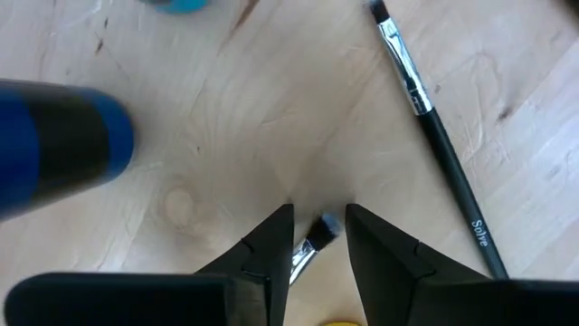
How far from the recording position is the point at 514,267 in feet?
0.362

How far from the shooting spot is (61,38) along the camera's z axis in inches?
3.52

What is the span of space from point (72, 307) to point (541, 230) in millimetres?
136

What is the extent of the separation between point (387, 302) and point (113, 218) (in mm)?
101

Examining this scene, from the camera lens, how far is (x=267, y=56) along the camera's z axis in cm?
8.8

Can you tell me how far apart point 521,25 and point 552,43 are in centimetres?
1.1

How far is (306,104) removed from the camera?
0.093m

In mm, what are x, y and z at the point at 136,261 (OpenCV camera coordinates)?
(-63, 38, 117)

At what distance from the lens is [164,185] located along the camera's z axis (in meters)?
0.105

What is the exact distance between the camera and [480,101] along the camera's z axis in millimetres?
90

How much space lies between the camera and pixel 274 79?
91 mm

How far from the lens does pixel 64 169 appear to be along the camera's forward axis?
0.238 ft

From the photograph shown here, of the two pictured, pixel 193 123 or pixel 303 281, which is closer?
pixel 193 123

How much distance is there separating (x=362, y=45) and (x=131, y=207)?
98 mm

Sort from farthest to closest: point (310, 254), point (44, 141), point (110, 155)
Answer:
point (310, 254) > point (110, 155) > point (44, 141)

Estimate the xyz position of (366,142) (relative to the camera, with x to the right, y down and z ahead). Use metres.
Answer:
(0.024, -0.008, 0.096)

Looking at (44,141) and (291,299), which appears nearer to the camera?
(44,141)
